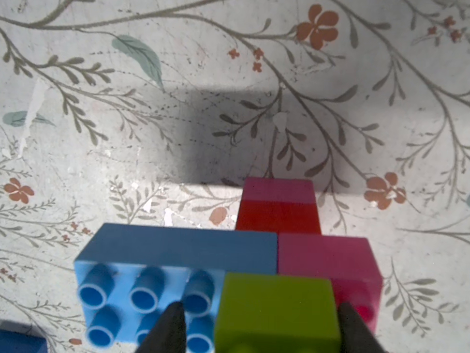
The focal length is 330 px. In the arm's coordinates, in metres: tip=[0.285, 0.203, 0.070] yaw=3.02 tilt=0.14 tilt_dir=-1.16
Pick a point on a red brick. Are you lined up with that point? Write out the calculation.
Red brick: at (277, 216)
Spot straight below the gripper: (265, 319)
Gap right in the image ≈ 0.002 m
Gap up in the image ≈ 0.008 m
Image right, in the arm's axes = (cos(yaw), sin(yaw)) = (cos(3.02), sin(3.02)) = (-0.993, 0.121)
Image up, in the arm's axes = (-sin(yaw), cos(yaw)) = (-0.121, -0.993)
Move = gap right × image right + gap up × image up = 0.002 × (-0.993, 0.121) + 0.008 × (-0.121, -0.993) = (-0.003, -0.008) m
Target = tip + move = (0.285, 0.203) + (-0.003, -0.008) = (0.282, 0.195) m
Length of the move = √((-0.003)² + (-0.008)²) = 0.009 m
Lined up (within 0.02 m)? 0.009 < 0.02, so yes
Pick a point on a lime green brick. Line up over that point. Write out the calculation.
Lime green brick: at (277, 318)
Spot straight below the gripper: (265, 319)
Gap right in the image ≈ 0.004 m
Gap up in the image ≈ 0.011 m
Image right, in the arm's axes = (cos(yaw), sin(yaw)) = (cos(3.02), sin(3.02)) = (-0.993, 0.121)
Image up, in the arm's axes = (-sin(yaw), cos(yaw)) = (-0.121, -0.993)
Move = gap right × image right + gap up × image up = 0.004 × (-0.993, 0.121) + 0.011 × (-0.121, -0.993) = (-0.005, -0.010) m
Target = tip + move = (0.285, 0.203) + (-0.005, -0.010) = (0.280, 0.193) m
Length of the move = √((-0.005)² + (-0.010)²) = 0.011 m
Already lined up (within 0.02 m)? 0.011 < 0.02, so yes
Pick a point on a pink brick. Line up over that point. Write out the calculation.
Pink brick: at (329, 263)
Spot straight below the gripper: (265, 319)
Gap right in the image ≈ 0.019 m
Gap up in the image ≈ 0.007 m
Image right, in the arm's axes = (cos(yaw), sin(yaw)) = (cos(3.02), sin(3.02)) = (-0.993, 0.121)
Image up, in the arm's axes = (-sin(yaw), cos(yaw)) = (-0.121, -0.993)
Move = gap right × image right + gap up × image up = 0.019 × (-0.993, 0.121) + 0.007 × (-0.121, -0.993) = (-0.020, -0.005) m
Target = tip + move = (0.285, 0.203) + (-0.020, -0.005) = (0.265, 0.198) m
Length of the move = √((-0.020)² + (-0.005)²) = 0.021 m
Already lined up (within 0.02 m)? 0.021 ≥ 0.02, so no
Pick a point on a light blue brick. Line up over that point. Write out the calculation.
Light blue brick: at (139, 298)
Spot straight below the gripper: (265, 319)
Gap right in the image ≈ -0.039 m
Gap up in the image ≈ 0.000 m
Image right, in the arm's axes = (cos(yaw), sin(yaw)) = (cos(3.02), sin(3.02)) = (-0.993, 0.121)
Image up, in the arm's axes = (-sin(yaw), cos(yaw)) = (-0.121, -0.993)
Move = gap right × image right + gap up × image up = -0.039 × (-0.993, 0.121) + 0.000 × (-0.121, -0.993) = (0.039, -0.005) m
Target = tip + move = (0.285, 0.203) + (0.039, -0.005) = (0.324, 0.198) m
Length of the move = √(0.039² + (-0.005)²) = 0.039 m
Already lined up (within 0.02 m)? 0.039 ≥ 0.02, so no
